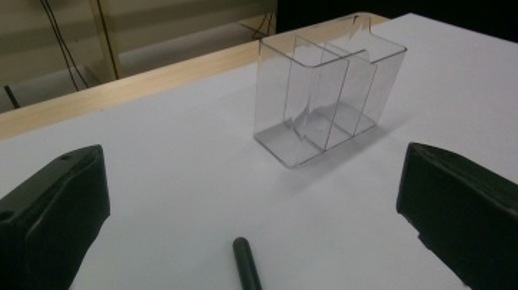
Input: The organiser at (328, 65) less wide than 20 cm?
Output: Yes.
